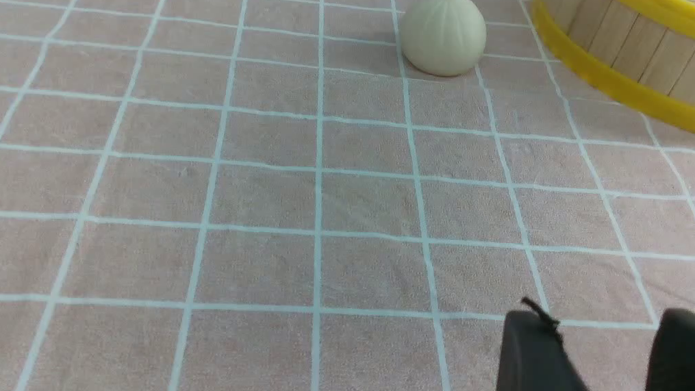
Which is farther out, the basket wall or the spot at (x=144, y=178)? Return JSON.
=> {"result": "basket wall"}
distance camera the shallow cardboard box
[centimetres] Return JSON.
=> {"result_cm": null}
